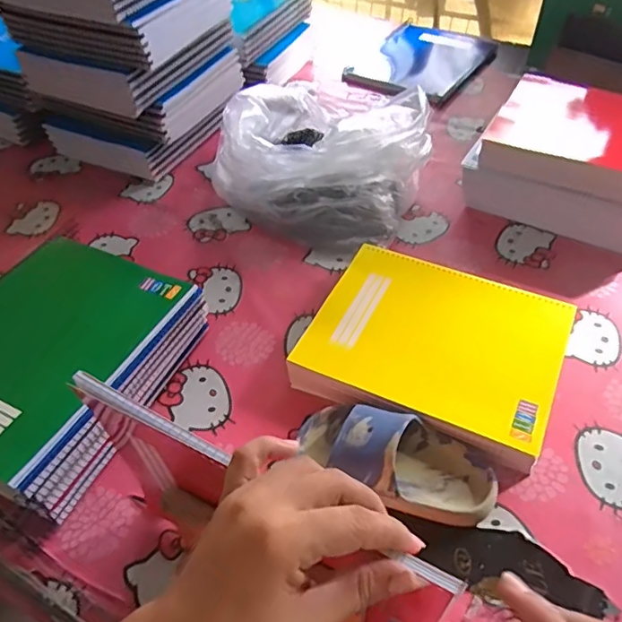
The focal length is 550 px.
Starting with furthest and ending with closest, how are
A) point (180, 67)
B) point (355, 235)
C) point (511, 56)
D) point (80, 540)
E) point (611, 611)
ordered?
point (511, 56) > point (180, 67) > point (355, 235) > point (80, 540) > point (611, 611)

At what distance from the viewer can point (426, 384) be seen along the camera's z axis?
0.543m

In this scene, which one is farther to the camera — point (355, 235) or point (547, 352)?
point (355, 235)

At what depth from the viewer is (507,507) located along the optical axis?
1.599 ft

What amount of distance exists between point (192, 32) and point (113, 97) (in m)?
0.155

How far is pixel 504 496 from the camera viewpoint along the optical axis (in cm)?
49.3

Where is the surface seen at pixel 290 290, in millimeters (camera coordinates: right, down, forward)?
(-25, -25, 679)

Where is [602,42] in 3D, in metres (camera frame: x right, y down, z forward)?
(0.503, -0.462, 0.946)

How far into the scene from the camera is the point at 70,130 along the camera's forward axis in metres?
0.900

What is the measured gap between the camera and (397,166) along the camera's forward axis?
0.723 meters

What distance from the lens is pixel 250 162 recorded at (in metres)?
0.703

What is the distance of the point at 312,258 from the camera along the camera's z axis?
0.719 m

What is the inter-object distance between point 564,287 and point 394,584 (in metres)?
0.519

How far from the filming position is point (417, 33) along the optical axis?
117.6 centimetres

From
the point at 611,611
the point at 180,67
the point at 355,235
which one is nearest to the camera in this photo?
the point at 611,611

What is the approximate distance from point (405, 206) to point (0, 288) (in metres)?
0.513

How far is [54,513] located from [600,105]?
0.997 m

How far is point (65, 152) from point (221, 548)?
859mm

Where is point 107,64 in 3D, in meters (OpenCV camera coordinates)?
(-0.292, -0.354, 0.790)

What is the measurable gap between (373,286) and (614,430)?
283 millimetres

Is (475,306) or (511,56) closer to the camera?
(475,306)

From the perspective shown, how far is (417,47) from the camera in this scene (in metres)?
1.174

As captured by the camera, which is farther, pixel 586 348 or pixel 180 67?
pixel 180 67
